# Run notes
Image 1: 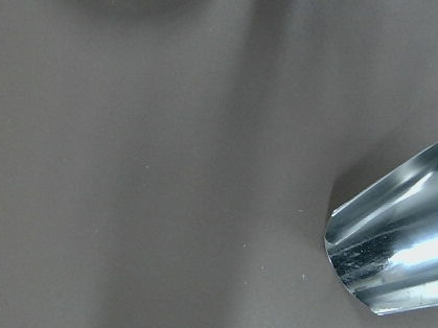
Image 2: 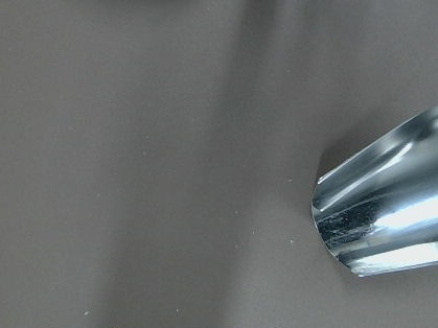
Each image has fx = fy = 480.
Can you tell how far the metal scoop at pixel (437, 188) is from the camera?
12.2 inches
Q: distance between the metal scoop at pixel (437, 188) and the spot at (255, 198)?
4.8 inches
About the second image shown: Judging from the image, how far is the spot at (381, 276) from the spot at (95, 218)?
8.1 inches
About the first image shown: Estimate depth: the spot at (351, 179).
12.4 inches
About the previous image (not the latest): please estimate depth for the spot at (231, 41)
12.8 inches
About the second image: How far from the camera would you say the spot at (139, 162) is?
13.8 inches
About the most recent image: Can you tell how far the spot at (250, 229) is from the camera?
13.5 inches
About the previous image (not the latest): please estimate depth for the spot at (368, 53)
12.4 inches
